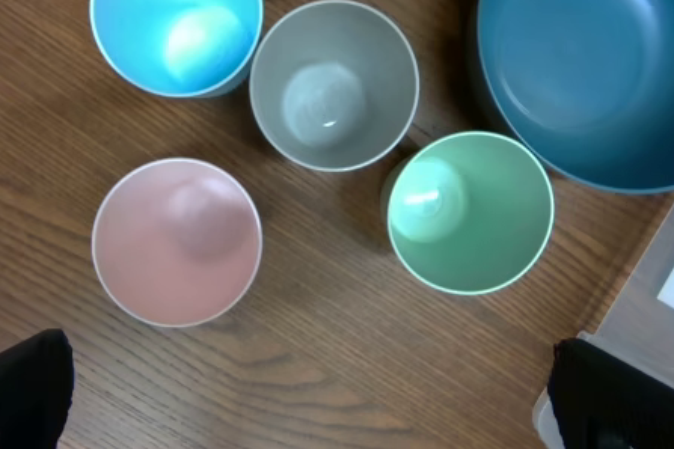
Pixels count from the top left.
[request] Does dragging the blue bowl at [637, 5] leftward take it away from the middle of the image?
[reply] no
[request] Imagine looking back at the camera from the far side of the scene. Would the pink cup at [178, 240] be on your left or right compared to the green cup at [469, 198]?
[reply] right
[request] Which direction should a lid resting on the green cup at [469, 198] be shifted in the image to cover the pink cup at [178, 240] instead, left or right?
[reply] left
[request] If the hand sits mid-frame, which side of it, left or right, has more room to spare because of the blue bowl at [637, 5]?
[reply] left
